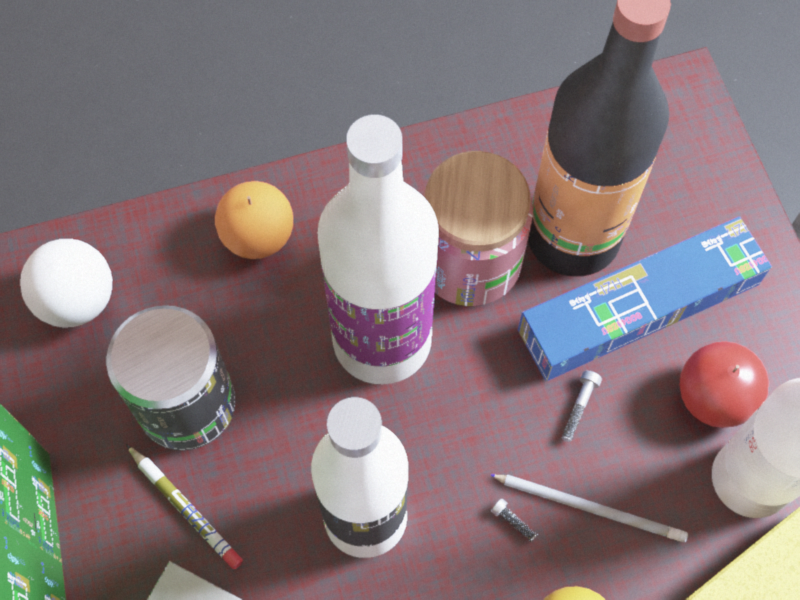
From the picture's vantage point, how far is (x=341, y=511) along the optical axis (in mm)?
742

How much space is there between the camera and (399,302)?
777 millimetres

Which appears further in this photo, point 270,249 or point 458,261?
point 270,249

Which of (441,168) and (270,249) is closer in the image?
(441,168)

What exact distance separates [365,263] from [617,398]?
0.276m

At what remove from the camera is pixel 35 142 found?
2036mm

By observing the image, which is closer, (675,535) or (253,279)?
(675,535)

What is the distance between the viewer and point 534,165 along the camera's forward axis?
993mm

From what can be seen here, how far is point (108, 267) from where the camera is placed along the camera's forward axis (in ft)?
3.019

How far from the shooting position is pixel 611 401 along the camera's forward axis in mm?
914

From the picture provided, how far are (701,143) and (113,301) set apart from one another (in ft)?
1.622

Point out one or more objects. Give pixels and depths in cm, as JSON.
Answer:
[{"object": "bottle", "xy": [601, 146], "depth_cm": 77.7}, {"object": "box", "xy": [642, 298], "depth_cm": 90.7}]

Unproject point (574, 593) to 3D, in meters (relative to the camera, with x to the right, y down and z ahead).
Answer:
(0.117, 0.197, 0.813)

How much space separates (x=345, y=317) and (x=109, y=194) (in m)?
1.278

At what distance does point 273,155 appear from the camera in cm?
202.7

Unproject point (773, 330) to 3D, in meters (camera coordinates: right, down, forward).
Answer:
(0.289, 0.024, 0.936)

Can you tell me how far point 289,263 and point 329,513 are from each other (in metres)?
0.254

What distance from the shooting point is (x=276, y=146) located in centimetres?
203.3
